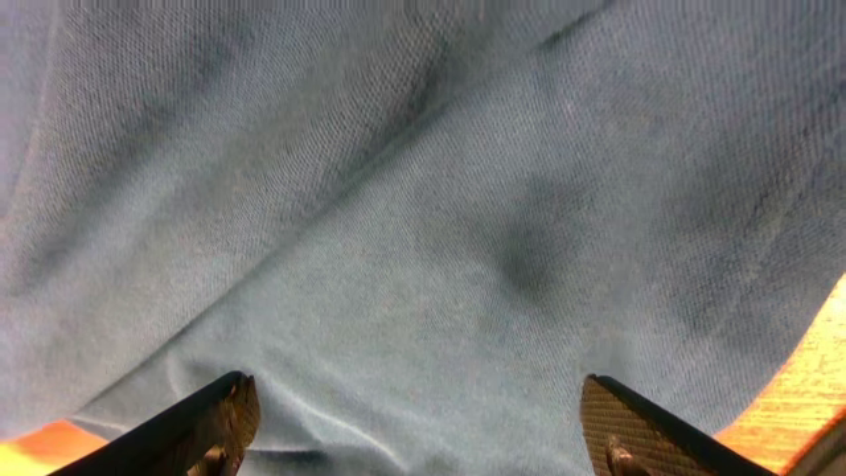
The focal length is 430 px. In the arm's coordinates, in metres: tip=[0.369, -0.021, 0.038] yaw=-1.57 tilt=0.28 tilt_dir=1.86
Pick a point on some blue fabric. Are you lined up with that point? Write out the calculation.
Blue fabric: at (436, 238)
Going straight down, the gripper lands at: (460, 274)
Gap right in the picture ≈ -0.008 m
Gap up in the picture ≈ 0.012 m
Picture right, in the arm's axes = (cos(yaw), sin(yaw)) = (cos(-1.57), sin(-1.57)) = (0.001, -1.000)
Picture up, in the arm's axes = (-sin(yaw), cos(yaw)) = (1.000, 0.001)
Move = gap right · picture right + gap up · picture up = -0.008 · (0.001, -1.000) + 0.012 · (1.000, 0.001) = (0.012, 0.008) m
Target = tip + move = (0.369, -0.021) + (0.012, 0.008) = (0.381, -0.013) m
Length of the move = √(0.012² + 0.008²) = 0.014 m
Lined up (within 0.02 m)? 0.014 < 0.02, so yes
